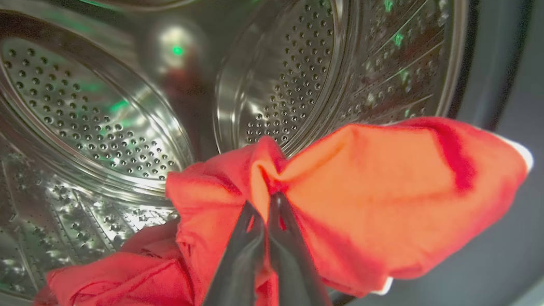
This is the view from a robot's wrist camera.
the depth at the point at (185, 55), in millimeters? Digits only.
338
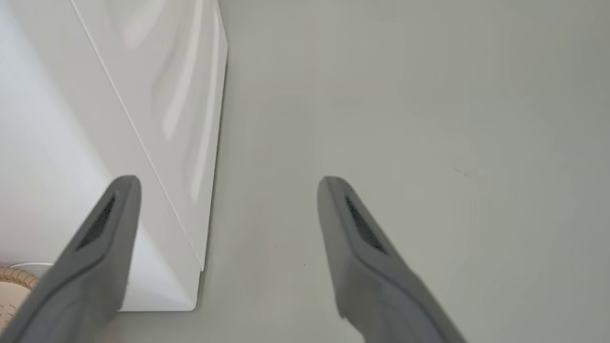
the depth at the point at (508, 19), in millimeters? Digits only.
743
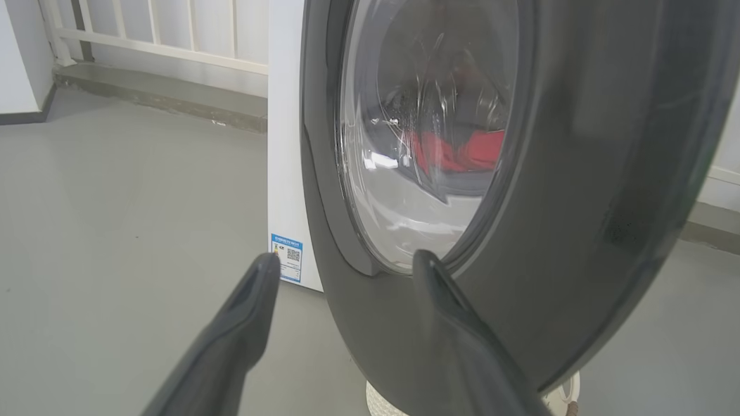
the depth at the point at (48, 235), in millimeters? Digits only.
770
